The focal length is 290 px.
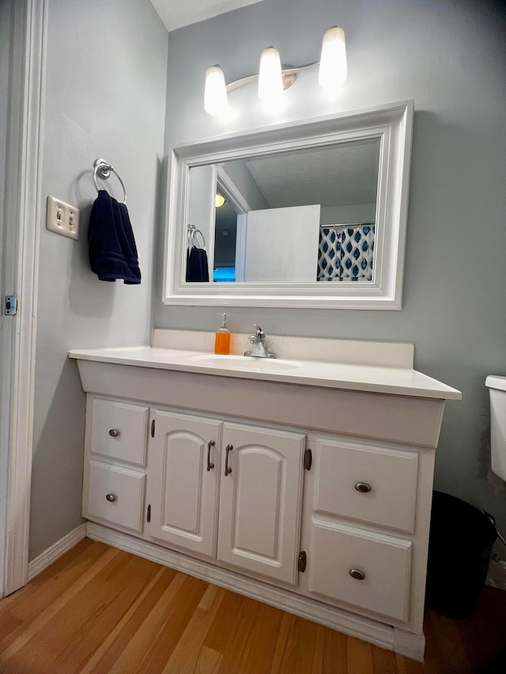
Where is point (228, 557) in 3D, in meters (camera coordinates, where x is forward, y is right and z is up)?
(0.92, -0.08, -0.71)

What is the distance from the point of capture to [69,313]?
1055mm

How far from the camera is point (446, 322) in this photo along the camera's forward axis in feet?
3.55

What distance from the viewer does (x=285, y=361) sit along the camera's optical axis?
1200 millimetres

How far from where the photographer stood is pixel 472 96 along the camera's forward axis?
3.46 feet

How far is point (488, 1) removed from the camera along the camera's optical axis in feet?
3.40

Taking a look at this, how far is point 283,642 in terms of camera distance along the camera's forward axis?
0.80 metres

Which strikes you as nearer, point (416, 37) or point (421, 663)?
point (421, 663)

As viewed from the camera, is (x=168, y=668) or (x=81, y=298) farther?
(x=81, y=298)

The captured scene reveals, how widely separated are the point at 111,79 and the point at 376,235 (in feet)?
4.12

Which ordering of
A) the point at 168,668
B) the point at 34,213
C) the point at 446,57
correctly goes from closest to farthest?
the point at 168,668 < the point at 34,213 < the point at 446,57

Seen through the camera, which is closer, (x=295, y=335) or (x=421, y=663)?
(x=421, y=663)

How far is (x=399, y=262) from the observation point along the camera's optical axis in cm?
112

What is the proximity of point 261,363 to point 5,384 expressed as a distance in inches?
33.6

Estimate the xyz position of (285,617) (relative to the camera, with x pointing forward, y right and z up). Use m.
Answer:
(0.87, 0.10, -0.85)

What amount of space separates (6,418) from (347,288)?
1280 millimetres

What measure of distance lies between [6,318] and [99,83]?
0.97 metres

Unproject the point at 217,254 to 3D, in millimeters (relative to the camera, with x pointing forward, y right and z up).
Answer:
(1410, -177, 403)

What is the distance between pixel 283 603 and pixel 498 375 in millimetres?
1047

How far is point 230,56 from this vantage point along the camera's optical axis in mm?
1361

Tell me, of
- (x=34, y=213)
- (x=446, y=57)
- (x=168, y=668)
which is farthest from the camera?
(x=446, y=57)

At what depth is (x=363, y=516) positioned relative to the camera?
0.78m

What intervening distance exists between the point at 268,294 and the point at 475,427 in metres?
0.95
